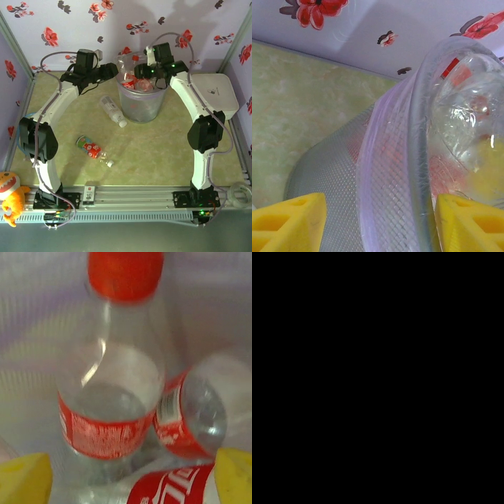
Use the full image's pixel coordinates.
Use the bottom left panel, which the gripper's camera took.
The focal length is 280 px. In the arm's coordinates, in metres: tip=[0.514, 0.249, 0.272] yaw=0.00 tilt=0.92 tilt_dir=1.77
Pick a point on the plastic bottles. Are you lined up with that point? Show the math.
Plastic bottles: at (111, 390)
Spot straight below the gripper: (163, 473)
Offset right in the picture: about -0.018 m
Offset up in the picture: about 0.037 m
Picture right, in the arm's axes = (cos(yaw), sin(yaw)) = (cos(0.00), sin(0.00)) = (1.000, 0.000)
Picture up, in the arm's axes = (-sin(yaw), cos(yaw)) = (0.000, 1.000)
Move = offset right * picture right + offset up * picture up = -0.018 * (1.000, 0.000) + 0.037 * (0.000, 1.000) = (-0.018, 0.037) m
Target = tip + move = (0.514, 0.249) + (-0.018, 0.037) = (0.496, 0.286) m
Distance to move = sqrt((-0.018)^2 + 0.037^2) = 0.041 m
Lined up (within 0.02 m)? 0.041 >= 0.02, so no
